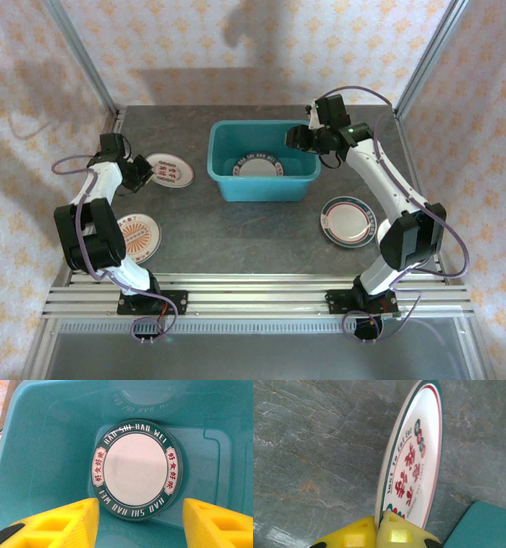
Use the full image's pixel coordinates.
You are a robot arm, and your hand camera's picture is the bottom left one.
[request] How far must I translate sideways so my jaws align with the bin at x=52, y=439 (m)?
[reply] 0.159 m left
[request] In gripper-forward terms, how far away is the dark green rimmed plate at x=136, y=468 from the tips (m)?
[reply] roughly 0.198 m
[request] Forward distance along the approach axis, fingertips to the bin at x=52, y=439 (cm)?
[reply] roughly 20.6 cm
